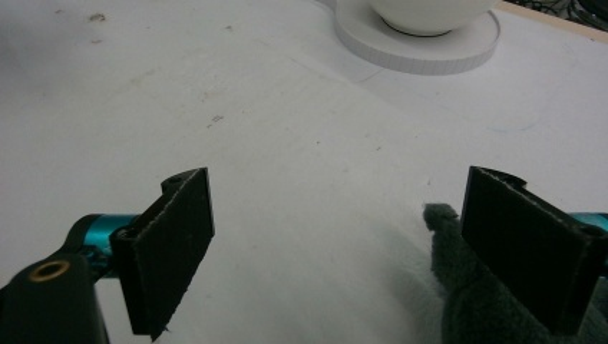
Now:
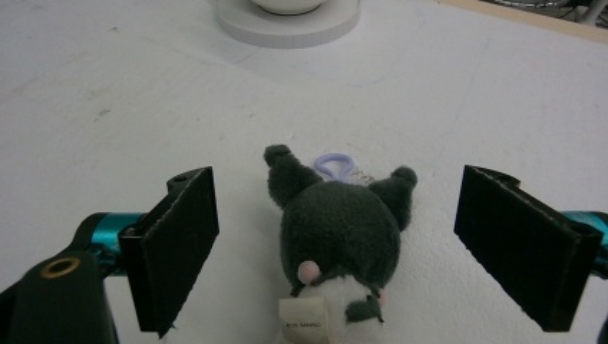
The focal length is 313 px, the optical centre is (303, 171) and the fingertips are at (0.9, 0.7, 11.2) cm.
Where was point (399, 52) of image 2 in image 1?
[548, 96]
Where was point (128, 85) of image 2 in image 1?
[242, 91]
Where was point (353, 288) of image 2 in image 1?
out of view
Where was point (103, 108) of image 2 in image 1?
[217, 113]
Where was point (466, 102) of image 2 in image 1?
out of view
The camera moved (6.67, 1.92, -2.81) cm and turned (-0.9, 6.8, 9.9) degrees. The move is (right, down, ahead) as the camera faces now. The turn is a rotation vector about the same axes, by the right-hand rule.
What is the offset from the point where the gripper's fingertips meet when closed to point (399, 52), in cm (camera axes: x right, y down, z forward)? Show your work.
Same point in image 1: (548, 96)
Lens distortion: small
Corrected for the turn = (548, 96) rotated by (0.9, -6.8, -9.9) degrees = (479, 62)
Disparity in x = 479 - 399 = 80 px
Pixels from centre = 479 - 303 = 176 px
Depth = (focal length * move right - pixels from centre * move ahead) / disparity = (313 * 6.67 - 176 * (-2.81)) / 80 = (2087.71 - (-494.56)) / 80 = 2582.27 / 80 = 32.3 cm
Right of the camera ~ 9.9 cm
Down from the camera ~ -12.4 cm
Offset = (right, down, depth) - fingertips = (9.9, -12.4, 32.3) - (0.9, 0.7, 11.2) = (9.0, -13.1, 21.1) cm
Would the fingertips close on that exact spot? no
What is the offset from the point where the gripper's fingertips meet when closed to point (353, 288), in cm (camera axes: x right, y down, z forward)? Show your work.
Same point in image 1: out of view, so can't triangulate
Estimated depth ~ 12.5 cm
Right of the camera = (x - centre x) * depth / focal length = (353 - 303) * 12.5 / 313 = 2.0 cm
Down from the camera = (y - centre y) * depth / focal length = (288 - 171) * 12.5 / 313 = 4.7 cm
Offset = (right, down, depth) - fingertips = (2.0, 4.7, 12.5) - (0.9, 0.7, 11.2) = (1.1, 4.0, 1.3) cm
Would the fingertips close on that exact spot? no
